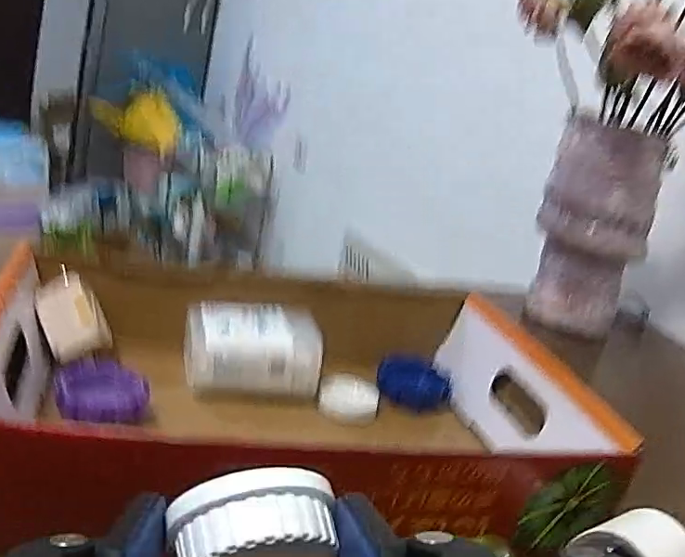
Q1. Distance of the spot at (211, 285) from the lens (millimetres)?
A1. 467 millimetres

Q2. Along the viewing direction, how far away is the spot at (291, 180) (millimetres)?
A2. 2082 millimetres

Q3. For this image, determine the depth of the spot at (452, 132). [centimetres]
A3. 137.1 centimetres

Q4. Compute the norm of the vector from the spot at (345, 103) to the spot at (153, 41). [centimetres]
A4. 148.1 centimetres

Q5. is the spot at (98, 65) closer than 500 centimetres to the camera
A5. yes

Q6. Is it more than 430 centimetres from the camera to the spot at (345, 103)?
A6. no

